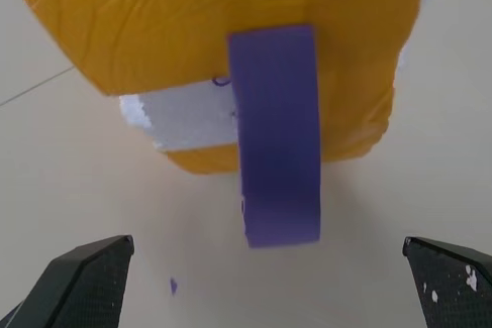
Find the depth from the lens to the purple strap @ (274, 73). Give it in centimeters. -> 8.8cm
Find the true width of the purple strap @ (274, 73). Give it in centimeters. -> 1.9cm
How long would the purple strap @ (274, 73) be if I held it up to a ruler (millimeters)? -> 56mm
